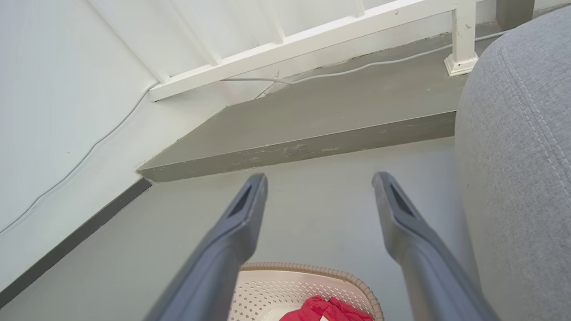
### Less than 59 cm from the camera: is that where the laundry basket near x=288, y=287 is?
Yes.

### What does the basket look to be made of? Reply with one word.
Plastic

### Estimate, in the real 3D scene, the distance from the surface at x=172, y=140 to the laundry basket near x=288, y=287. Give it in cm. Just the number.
70.3

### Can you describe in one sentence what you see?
Your two gripper fingers reach over a grey floor toward a light-coloured basket with red fabric in it, with a rounded grey padded object on the right and a grey ledge with a white railing behind.

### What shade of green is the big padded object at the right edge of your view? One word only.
Grey

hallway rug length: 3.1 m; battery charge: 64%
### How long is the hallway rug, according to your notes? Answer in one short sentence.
The hallway rug is 3.1 m long.

